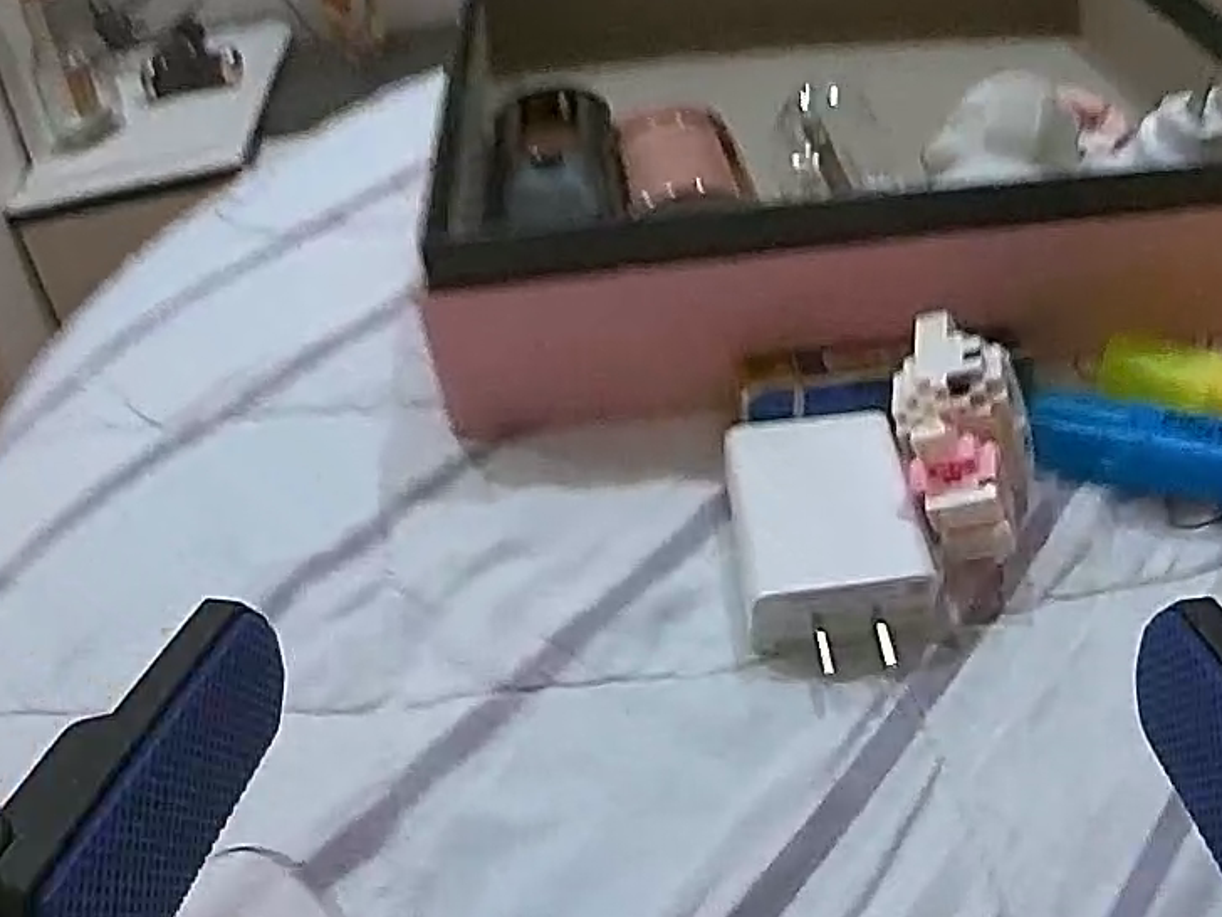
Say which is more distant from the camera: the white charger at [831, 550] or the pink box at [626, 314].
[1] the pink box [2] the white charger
[1]

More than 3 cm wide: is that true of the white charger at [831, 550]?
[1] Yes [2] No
[1]

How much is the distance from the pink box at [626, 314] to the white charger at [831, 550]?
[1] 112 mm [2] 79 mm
[2]

